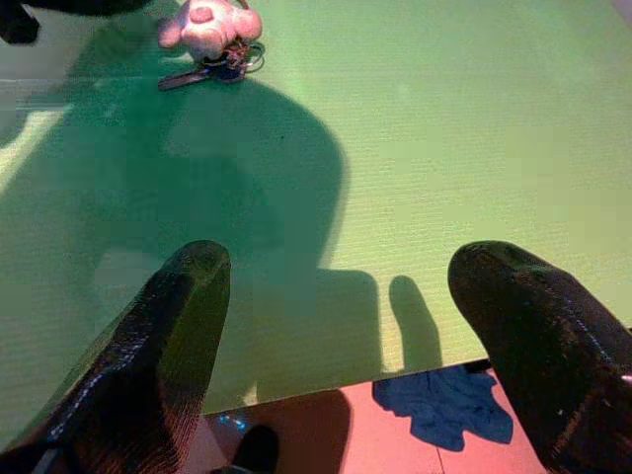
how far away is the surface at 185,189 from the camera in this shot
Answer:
0.182 m.
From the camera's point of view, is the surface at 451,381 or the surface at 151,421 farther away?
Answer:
The surface at 451,381.
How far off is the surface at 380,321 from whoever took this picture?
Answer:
0.171 m.
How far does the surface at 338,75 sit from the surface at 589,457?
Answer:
0.211 m.
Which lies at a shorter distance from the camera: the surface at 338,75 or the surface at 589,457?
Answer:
The surface at 589,457.
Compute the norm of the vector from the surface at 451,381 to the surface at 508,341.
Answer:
0.720 m.
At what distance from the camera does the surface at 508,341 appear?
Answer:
0.081 m.
